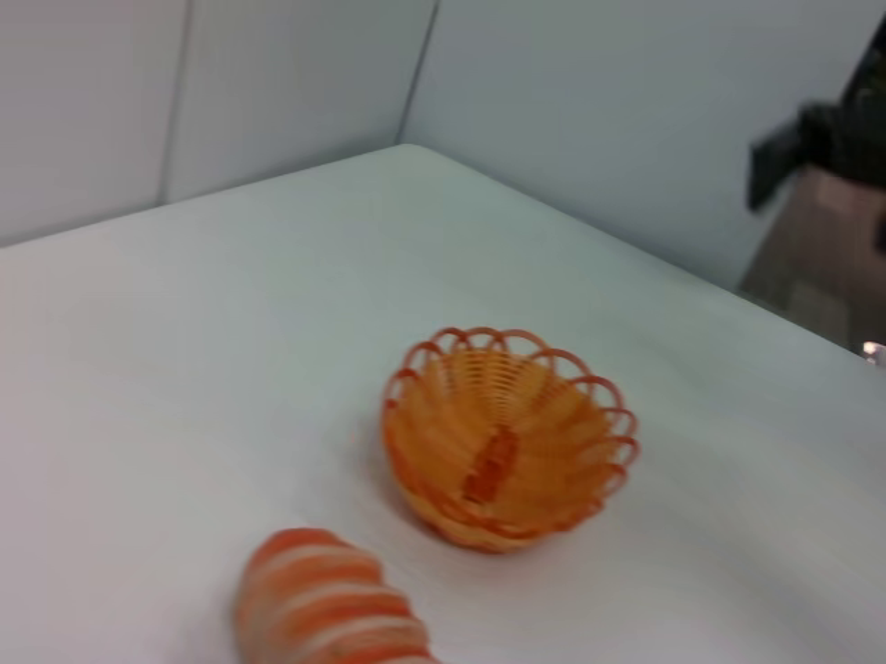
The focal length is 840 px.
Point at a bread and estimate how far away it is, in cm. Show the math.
Position in the image: (326, 609)
Edge pixels: (236, 596), (403, 596)
Size in the image = 403 − 236 = 167 px
Actual size ≈ 6.0 cm
Distance = focal length × actual size ÷ size in the image = 840 × 6.0 ÷ 167 = 30.2 cm
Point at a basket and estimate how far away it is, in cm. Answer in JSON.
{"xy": [417, 472], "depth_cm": 39.4}
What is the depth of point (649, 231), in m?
0.86
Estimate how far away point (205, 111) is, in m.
0.60
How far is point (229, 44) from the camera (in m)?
0.59
